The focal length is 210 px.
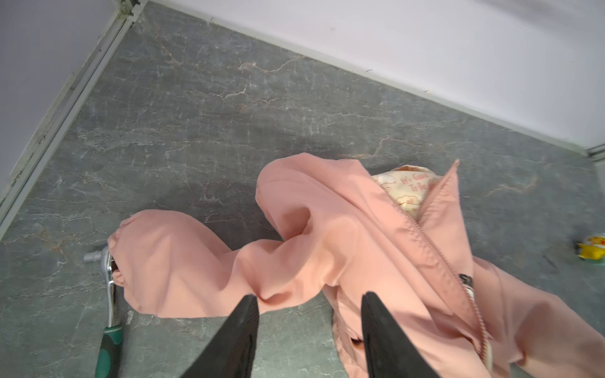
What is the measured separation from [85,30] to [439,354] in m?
0.670

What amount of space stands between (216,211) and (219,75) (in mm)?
234

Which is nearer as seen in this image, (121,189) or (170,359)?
(170,359)

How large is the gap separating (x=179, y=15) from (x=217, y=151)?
0.277 m

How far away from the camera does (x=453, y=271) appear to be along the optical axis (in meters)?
0.270

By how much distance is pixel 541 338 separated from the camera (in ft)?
0.928

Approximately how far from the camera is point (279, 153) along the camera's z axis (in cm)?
37.0

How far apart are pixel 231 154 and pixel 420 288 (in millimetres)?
326

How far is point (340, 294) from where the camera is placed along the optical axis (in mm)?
207

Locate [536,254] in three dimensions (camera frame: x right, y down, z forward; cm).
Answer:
(46.5, 13.1, 43.0)

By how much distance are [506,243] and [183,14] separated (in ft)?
2.493

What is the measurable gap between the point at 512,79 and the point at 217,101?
1.995ft

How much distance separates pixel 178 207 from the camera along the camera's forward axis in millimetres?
311

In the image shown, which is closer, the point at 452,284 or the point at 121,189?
the point at 452,284

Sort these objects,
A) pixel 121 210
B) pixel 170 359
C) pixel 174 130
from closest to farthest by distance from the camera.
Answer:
pixel 170 359
pixel 121 210
pixel 174 130

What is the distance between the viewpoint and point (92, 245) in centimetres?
27.6

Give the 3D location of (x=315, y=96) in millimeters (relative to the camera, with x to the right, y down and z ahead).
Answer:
(19, -164, 420)

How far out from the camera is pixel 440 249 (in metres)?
0.288

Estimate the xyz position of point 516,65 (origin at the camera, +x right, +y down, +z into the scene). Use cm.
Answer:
(42.4, -22.6, 42.7)

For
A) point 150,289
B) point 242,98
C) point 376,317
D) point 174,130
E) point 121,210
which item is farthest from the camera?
point 242,98

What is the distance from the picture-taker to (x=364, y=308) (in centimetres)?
8.5

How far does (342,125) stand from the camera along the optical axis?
0.414 m

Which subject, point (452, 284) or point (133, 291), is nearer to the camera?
point (133, 291)
